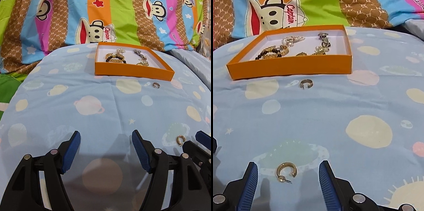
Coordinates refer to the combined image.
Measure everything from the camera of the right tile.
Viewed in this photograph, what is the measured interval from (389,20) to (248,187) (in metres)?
0.576

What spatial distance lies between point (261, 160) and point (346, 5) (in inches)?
22.63

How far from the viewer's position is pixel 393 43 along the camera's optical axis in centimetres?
36.1

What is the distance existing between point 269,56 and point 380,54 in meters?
0.222

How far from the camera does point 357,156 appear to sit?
14.6 centimetres

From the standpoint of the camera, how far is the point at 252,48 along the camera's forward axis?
348 mm

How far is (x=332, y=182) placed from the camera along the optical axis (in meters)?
0.090

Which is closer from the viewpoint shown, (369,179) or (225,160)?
(369,179)

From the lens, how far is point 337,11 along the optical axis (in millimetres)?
525

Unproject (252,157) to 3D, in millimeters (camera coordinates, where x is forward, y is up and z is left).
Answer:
(152, -50, 64)

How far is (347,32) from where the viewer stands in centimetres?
42.8

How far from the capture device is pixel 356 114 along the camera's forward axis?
0.616 ft

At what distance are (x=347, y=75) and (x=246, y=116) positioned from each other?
156mm

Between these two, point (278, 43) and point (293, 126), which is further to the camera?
point (278, 43)

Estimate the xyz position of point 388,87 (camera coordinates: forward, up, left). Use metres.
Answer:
(0.225, 0.027, -0.099)

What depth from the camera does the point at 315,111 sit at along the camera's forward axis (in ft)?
0.643

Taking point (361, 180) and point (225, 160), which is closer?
point (361, 180)

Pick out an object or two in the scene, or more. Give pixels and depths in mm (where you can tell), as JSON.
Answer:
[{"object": "bed cover", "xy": [369, 104], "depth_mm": 199}, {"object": "small gold hoop earring", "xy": [286, 172]}, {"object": "silvery ring", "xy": [307, 82]}, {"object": "shallow orange cardboard box", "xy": [287, 67], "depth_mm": 257}]
